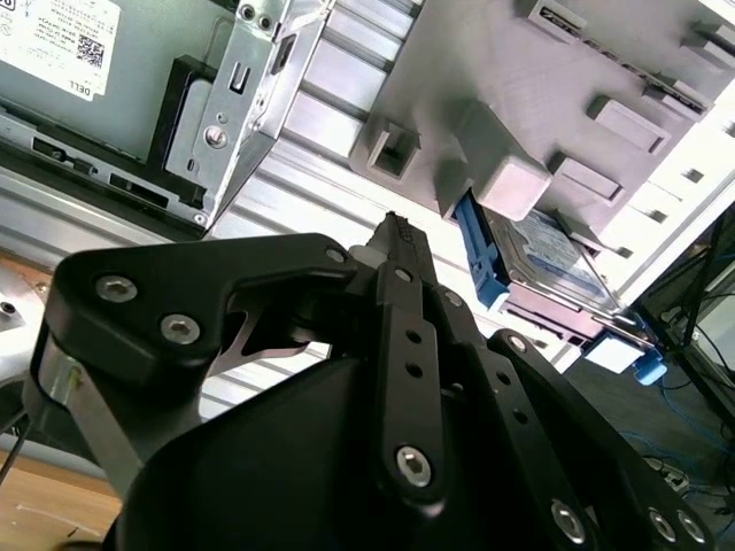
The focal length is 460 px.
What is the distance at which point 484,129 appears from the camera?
0.931 feet

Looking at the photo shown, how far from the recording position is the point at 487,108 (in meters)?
0.312

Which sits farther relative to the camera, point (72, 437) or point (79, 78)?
point (79, 78)

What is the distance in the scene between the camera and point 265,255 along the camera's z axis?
10.2 cm

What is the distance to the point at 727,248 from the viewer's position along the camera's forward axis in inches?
44.07

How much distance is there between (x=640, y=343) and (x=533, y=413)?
20.5cm

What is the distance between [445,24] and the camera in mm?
303

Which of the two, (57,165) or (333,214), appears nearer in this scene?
(57,165)

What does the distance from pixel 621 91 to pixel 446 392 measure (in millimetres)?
315

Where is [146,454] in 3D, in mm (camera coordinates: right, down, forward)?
(-32, 26, 66)

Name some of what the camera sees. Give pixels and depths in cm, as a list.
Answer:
- disk (551, 258): 28.2 cm

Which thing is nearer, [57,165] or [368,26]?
[57,165]

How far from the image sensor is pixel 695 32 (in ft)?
0.968

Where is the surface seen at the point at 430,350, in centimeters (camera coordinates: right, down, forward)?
(1.3, 1.6, 9.2)

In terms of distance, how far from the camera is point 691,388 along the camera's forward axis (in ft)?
4.991

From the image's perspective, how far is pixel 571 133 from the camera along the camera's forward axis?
0.333 meters

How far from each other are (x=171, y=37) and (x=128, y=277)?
141 mm

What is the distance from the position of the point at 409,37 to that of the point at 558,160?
5.56 inches
